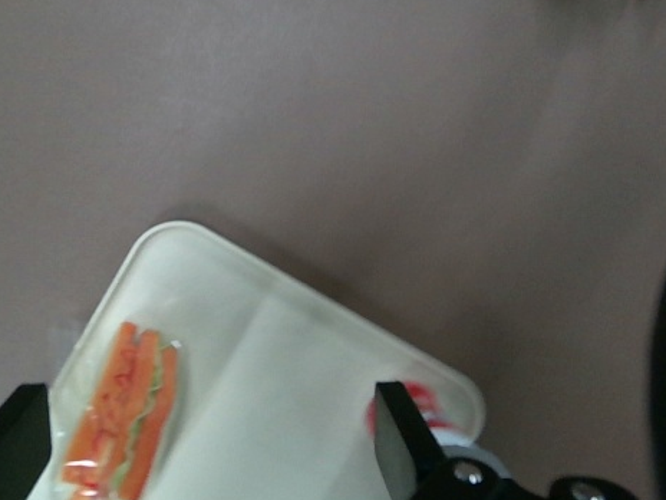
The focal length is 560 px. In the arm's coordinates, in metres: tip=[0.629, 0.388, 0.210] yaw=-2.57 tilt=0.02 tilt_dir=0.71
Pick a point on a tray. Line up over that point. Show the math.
Tray: at (269, 459)
Where the gripper would land: (246, 235)
Error right in the picture ≈ 0.013 m
Error up in the picture ≈ -0.161 m
Picture right, in the arm's axes = (cos(yaw), sin(yaw)) = (cos(-2.57), sin(-2.57)) = (-0.841, -0.541)
Picture up, in the arm's axes = (-sin(yaw), cos(yaw)) = (0.541, -0.841)
Move = error right × picture right + error up × picture up = 0.013 × (-0.841, -0.541) + (-0.161) × (0.541, -0.841) = (-0.098, 0.128) m
Target = tip + move = (0.629, 0.388) + (-0.098, 0.128) = (0.531, 0.516) m
Distance to move = √((-0.098)² + 0.128²) = 0.161 m
Lined up before moving (within 0.02 m)? 0.161 ≥ 0.02, so no
